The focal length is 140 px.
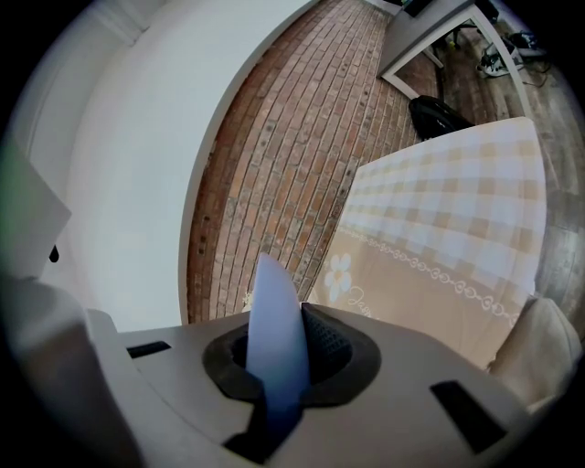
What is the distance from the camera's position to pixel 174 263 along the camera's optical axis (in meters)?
0.587

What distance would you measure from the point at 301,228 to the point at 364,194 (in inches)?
14.68

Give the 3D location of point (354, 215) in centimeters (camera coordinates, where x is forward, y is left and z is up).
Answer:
(51.7, -23.6, 7.8)

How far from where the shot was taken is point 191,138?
18.06 inches

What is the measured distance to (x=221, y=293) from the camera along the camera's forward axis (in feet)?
2.675

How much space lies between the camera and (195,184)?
0.560 m

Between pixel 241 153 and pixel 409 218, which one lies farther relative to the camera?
pixel 241 153

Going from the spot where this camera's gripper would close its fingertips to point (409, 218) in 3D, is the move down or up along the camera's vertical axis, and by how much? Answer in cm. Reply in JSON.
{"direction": "up", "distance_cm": 9.1}

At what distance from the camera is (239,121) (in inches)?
22.89

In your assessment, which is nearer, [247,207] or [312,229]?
[247,207]

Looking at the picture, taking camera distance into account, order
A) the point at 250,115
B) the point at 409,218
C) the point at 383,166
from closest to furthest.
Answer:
the point at 409,218, the point at 383,166, the point at 250,115

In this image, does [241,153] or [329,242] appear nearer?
[241,153]

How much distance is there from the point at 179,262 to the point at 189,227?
0.652 feet

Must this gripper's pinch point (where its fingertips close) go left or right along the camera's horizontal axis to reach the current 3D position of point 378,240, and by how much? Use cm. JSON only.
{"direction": "right", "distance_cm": 24.3}

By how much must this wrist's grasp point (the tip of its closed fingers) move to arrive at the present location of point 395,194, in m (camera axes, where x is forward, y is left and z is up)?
(0.221, -0.289, 0.167)

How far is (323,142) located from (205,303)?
1276 mm

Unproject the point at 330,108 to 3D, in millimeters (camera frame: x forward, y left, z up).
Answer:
(608, -205, 720)

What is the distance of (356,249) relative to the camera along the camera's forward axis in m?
0.445

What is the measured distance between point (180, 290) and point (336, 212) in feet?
3.365

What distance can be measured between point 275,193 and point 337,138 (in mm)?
465

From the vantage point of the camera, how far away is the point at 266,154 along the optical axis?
0.642m

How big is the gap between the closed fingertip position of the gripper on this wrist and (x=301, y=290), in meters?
0.814

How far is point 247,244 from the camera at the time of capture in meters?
0.749

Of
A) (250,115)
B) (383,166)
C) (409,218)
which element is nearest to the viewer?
(409,218)

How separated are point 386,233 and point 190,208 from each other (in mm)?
818

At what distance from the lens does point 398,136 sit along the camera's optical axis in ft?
2.206

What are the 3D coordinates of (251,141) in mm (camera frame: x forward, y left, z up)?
(618, 219, 486)
